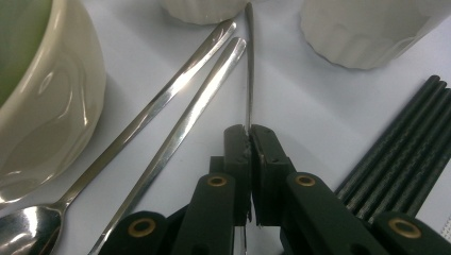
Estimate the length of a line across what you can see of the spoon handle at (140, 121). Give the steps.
True span ~ 13.3 cm
Endpoints: (65, 205), (232, 21)
Span in pixels = sqrt((232 - 65)**2 + (205 - 21)**2) = 248 px
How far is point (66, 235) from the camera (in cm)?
10.5
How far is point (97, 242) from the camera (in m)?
0.10
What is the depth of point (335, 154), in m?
0.12
